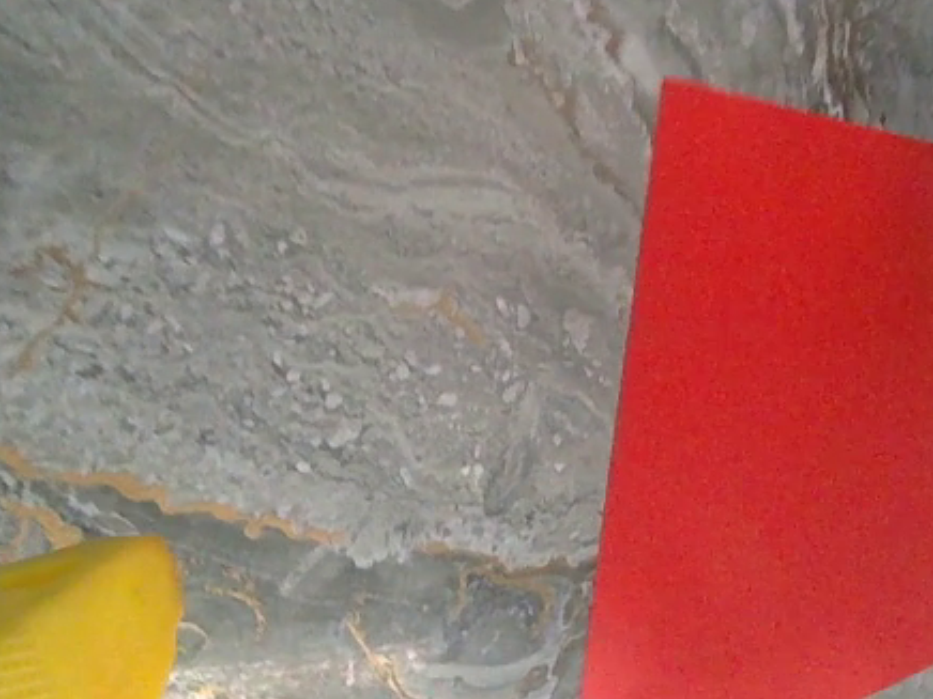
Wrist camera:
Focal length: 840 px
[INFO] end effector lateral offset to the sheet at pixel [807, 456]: 6.5 cm to the right.
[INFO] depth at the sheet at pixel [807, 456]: 25.1 cm.
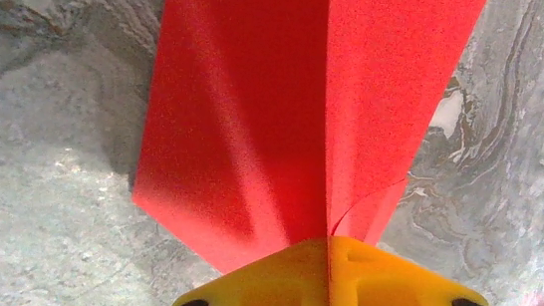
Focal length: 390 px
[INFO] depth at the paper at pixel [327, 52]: 9.7 cm.
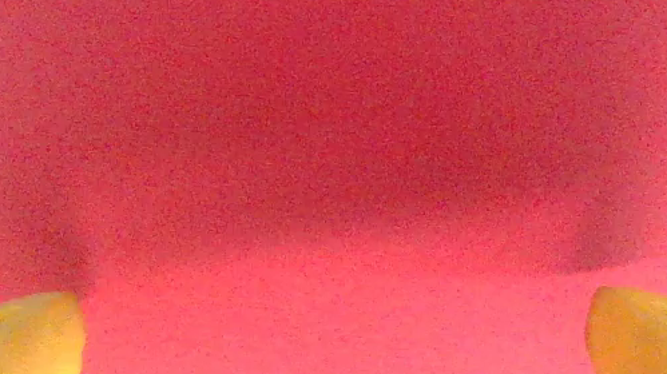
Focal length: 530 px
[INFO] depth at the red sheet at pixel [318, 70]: 8.4 cm.
